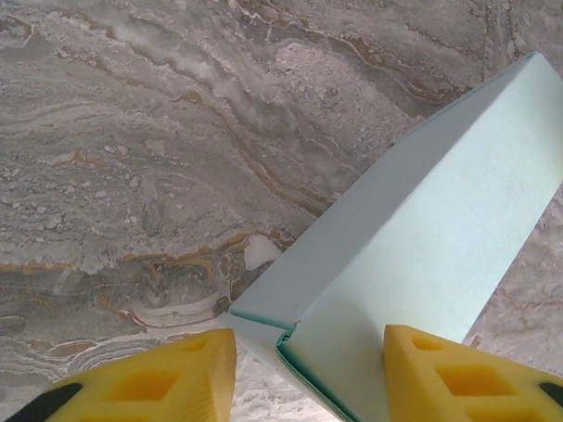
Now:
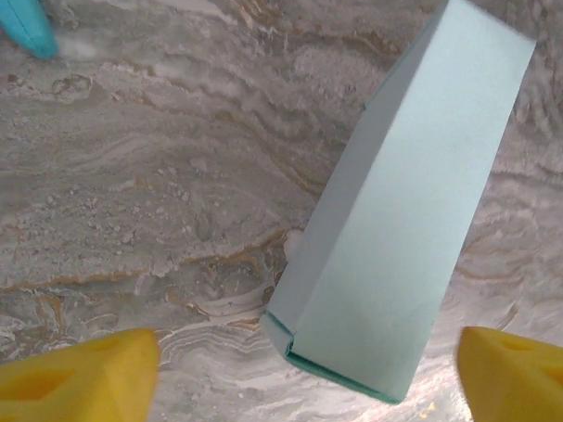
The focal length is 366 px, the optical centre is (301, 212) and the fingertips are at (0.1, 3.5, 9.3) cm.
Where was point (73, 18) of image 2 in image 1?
out of view
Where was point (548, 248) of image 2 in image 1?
[510, 280]
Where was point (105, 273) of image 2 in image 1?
[16, 263]
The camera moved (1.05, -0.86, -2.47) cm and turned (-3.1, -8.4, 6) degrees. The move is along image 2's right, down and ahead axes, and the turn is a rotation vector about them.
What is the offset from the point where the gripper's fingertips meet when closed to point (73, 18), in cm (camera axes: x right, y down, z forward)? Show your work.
In image 1: out of view, so can't triangulate
Depth by eye ≈ 21.4 cm
Right of the camera ≈ -13.5 cm
Down from the camera ≈ -11.6 cm
Offset = (right, down, depth) - fingertips = (-13.5, -11.6, 21.4) - (0.1, 3.5, 9.3) = (-13.6, -15.1, 12.1) cm
If I closed now, would that point be between the fingertips? no
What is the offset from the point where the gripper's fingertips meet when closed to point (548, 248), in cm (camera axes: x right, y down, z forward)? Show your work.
In image 1: (510, 280)
Lens distortion: small
Corrected for the turn = (510, 280) rotated by (3.1, 8.4, -6) degrees = (592, 238)
Disparity in x = 592 - 548 = 44 px
Pixels from centre = 592 - 301 = 291 px
Depth = (focal length × move right - pixels from centre × move ahead) / disparity = (366 × 1.05 - 291 × (-2.47)) / 44 = (384.3 - (-718.77)) / 44 = 1103.07 / 44 = 25.1 cm
Right of the camera ≈ 17.3 cm
Down from the camera ≈ 2.4 cm
Offset = (right, down, depth) - fingertips = (17.3, 2.4, 25.1) - (0.1, 3.5, 9.3) = (17.2, -1.1, 15.8) cm
If I closed now, would that point be between the fingertips? no
